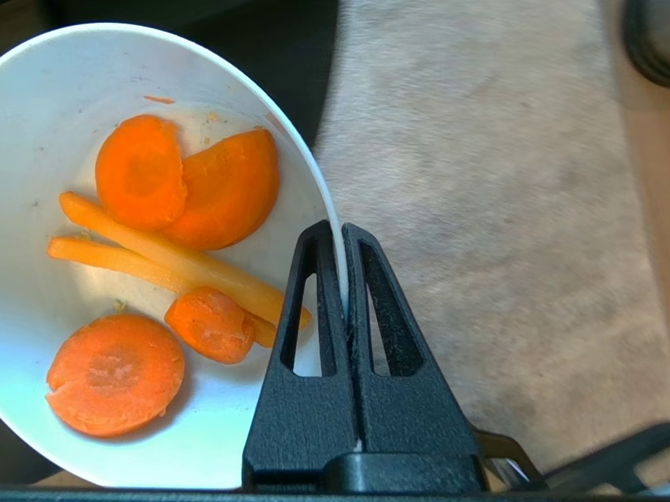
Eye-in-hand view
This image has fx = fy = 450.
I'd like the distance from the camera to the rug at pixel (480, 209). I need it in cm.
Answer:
77.7 cm.
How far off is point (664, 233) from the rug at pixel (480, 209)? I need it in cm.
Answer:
31.6 cm.
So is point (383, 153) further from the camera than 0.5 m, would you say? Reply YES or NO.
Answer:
YES.
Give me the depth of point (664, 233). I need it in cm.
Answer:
79.6 cm.
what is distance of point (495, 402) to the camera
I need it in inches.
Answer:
33.2 in.
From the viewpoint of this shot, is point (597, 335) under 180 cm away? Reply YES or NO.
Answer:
YES.
